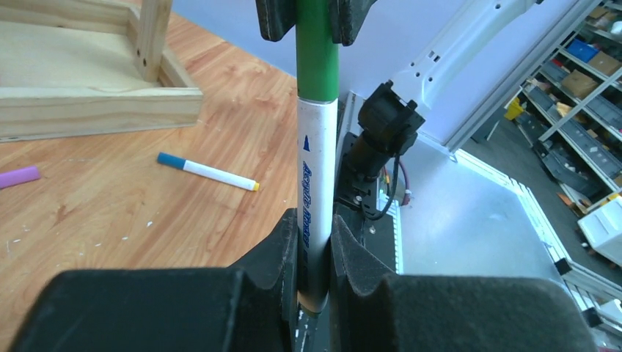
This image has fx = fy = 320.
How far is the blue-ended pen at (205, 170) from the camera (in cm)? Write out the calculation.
Real span ≈ 12.1 cm
Edge pixels: (157, 156), (258, 187)
Span in the image = √((258 − 157)² + (187 − 156)²) = 106 px
Distance from the camera = focal length × real span / span in the image = 320 × 12.1 / 106 = 36.5 cm
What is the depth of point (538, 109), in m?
4.989
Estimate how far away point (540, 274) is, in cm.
58.6
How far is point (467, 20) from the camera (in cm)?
38.9
